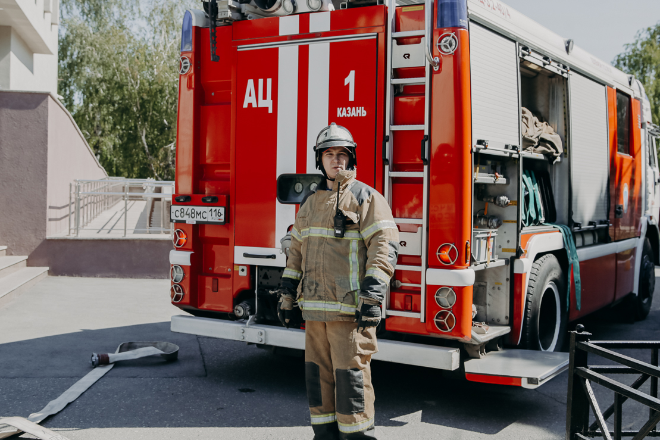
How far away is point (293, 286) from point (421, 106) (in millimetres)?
1635

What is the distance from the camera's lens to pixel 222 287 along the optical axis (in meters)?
5.99

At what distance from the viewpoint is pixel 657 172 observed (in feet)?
34.3

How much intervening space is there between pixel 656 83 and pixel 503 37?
110 feet

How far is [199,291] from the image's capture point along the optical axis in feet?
20.1

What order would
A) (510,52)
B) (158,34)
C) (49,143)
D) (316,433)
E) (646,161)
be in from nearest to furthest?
(316,433) → (510,52) → (646,161) → (49,143) → (158,34)

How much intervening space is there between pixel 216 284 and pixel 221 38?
213 centimetres

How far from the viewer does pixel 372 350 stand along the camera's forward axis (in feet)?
14.4

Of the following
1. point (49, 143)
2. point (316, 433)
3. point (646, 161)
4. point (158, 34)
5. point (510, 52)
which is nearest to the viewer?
point (316, 433)

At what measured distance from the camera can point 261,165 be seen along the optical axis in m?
5.72

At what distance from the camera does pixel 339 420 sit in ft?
14.1

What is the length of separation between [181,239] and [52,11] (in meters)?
21.4

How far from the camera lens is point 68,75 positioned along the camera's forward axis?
108 feet

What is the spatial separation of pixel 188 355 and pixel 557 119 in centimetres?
445

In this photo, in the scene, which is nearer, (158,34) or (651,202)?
(651,202)

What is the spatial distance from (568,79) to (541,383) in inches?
134

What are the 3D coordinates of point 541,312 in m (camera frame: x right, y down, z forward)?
(1.89, 0.83, 6.22)

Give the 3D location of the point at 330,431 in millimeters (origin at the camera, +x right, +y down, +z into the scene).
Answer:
(0, 1336, 4396)

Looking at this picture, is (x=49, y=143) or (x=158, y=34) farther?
(x=158, y=34)

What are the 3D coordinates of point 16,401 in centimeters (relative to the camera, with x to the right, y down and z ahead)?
(-241, 139, 536)

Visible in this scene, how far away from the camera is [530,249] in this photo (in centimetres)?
581

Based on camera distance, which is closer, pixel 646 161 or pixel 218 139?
pixel 218 139

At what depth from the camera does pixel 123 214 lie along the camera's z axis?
1295 centimetres
